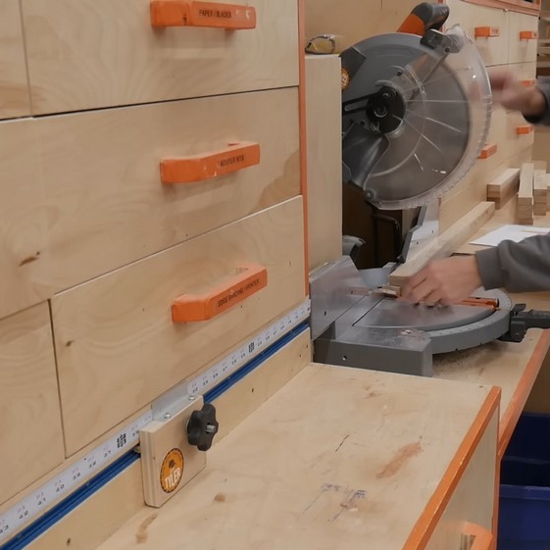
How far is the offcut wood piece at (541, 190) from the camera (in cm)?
245.5
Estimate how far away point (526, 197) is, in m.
2.342
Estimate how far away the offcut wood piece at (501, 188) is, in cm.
253.9
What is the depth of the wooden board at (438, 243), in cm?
193.6
